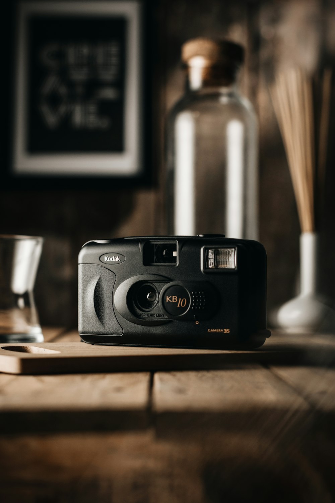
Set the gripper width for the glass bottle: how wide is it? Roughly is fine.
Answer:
3 in
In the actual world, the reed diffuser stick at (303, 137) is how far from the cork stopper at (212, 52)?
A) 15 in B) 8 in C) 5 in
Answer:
C
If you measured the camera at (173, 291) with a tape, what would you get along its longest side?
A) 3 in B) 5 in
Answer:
B
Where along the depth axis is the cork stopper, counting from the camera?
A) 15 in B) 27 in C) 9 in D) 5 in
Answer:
B
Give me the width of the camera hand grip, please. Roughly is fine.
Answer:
1 in
